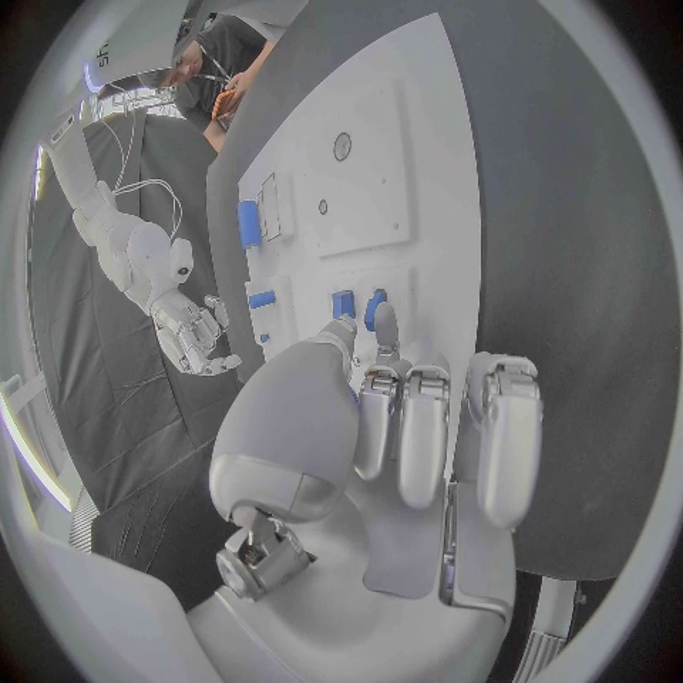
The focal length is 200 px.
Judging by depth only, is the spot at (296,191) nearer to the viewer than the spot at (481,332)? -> no
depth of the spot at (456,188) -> ~104 millimeters
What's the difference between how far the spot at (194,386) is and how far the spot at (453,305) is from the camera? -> ~796 millimeters
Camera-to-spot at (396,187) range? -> ~125 millimeters
